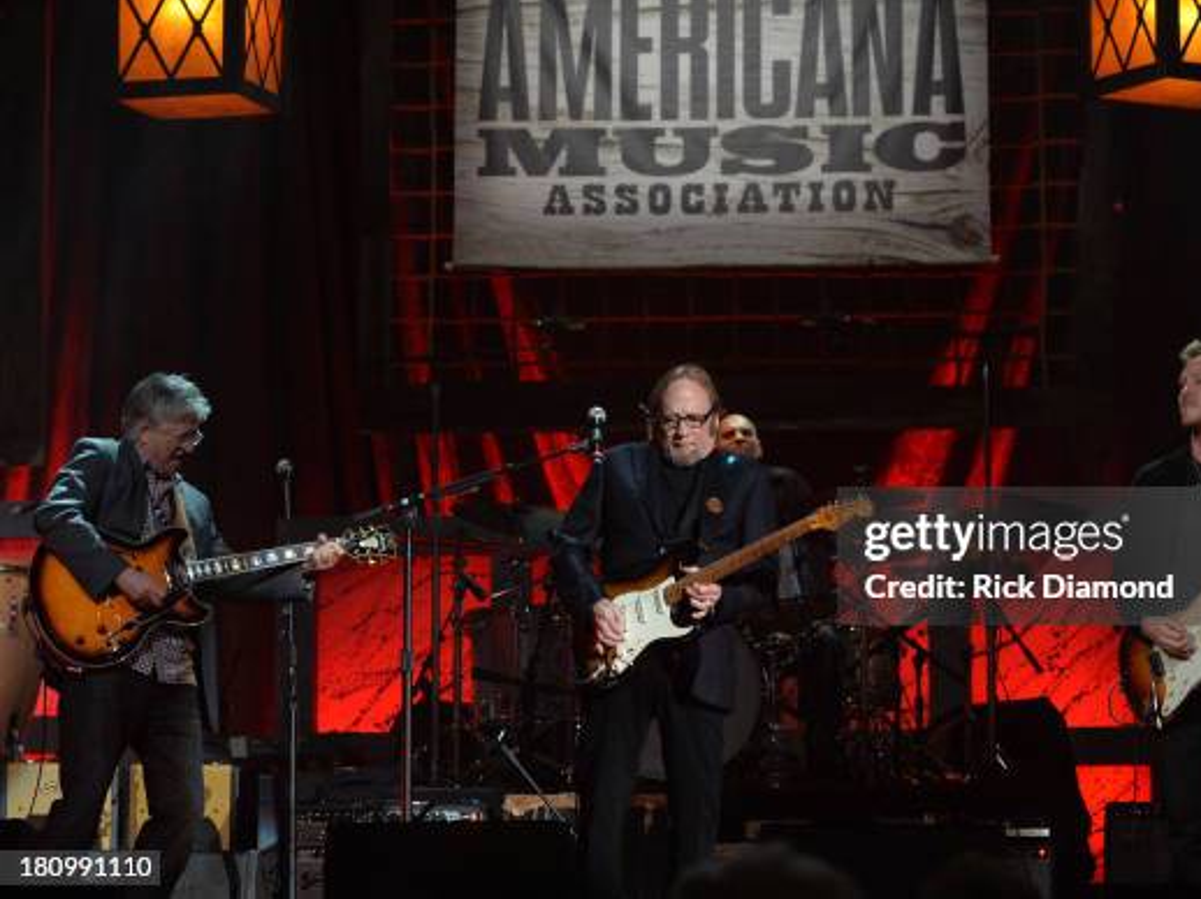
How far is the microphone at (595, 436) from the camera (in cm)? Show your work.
Opposite edges: (596, 404), (596, 461)
True span across the view ~ 20.0 cm
Span in the image = 461 - 404 = 57 px
Focal length ~ 4640 px
Distance = focal length * true span / span in the image = 4640 * 20.0 / 57 = 1628.1 cm
